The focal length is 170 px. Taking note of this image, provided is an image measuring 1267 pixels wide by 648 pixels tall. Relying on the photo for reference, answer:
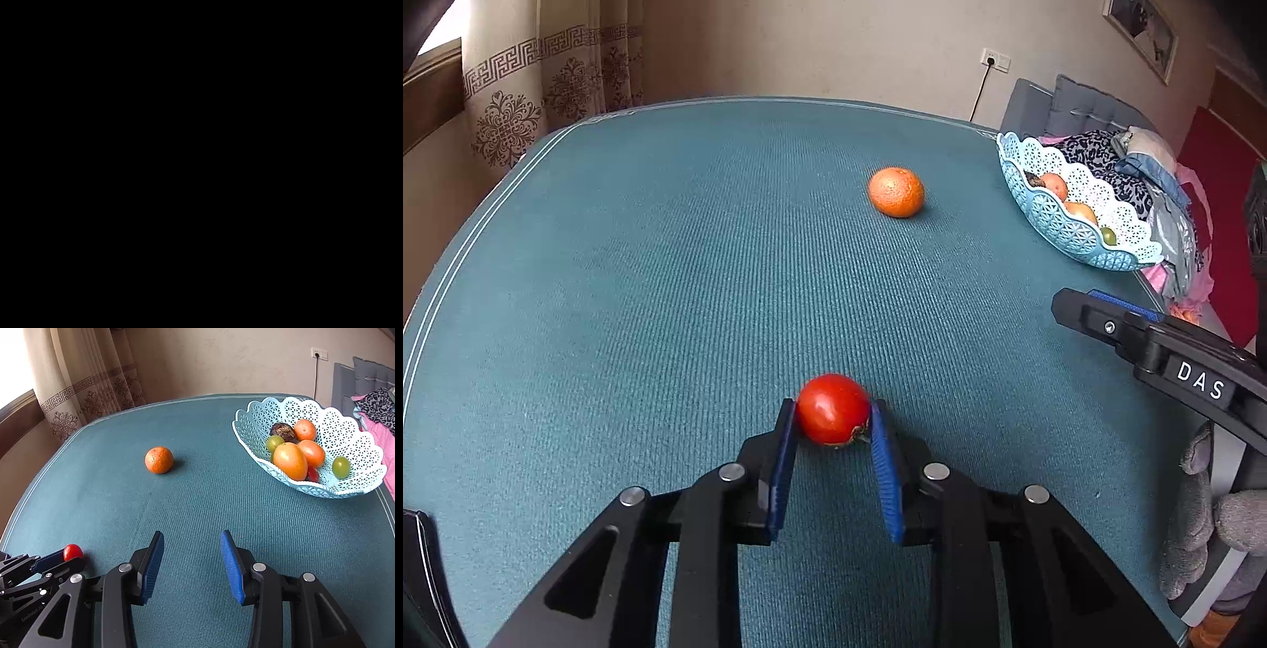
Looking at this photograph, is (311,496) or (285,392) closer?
(311,496)

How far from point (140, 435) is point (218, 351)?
1.18 meters

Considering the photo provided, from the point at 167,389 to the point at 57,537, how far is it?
4.611 feet

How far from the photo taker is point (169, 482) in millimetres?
223

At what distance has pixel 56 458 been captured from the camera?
361 millimetres

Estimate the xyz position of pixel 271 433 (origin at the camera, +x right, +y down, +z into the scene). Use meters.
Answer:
(0.112, -0.082, 0.230)

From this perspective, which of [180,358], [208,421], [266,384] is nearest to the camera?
[208,421]

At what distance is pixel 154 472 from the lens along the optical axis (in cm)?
22.6

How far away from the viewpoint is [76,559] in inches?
5.42

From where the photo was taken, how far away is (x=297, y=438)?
225 millimetres

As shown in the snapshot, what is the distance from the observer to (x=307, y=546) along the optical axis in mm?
132

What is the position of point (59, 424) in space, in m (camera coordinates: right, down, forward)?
(-0.566, -0.269, 0.497)

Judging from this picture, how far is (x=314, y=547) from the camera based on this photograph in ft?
0.42

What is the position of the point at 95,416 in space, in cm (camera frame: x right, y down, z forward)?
(-49.4, -35.4, 67.1)

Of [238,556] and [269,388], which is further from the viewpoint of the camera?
[269,388]

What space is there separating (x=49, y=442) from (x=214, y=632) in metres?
0.84

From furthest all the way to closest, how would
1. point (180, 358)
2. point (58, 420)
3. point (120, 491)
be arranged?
point (180, 358)
point (58, 420)
point (120, 491)

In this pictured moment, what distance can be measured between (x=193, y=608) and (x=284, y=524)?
118 millimetres

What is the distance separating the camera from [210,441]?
0.902 feet

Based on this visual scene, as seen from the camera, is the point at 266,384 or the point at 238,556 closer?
the point at 238,556

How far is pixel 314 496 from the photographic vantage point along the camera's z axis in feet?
0.55

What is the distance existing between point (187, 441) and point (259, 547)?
0.688 feet

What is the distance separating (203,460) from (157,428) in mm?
165
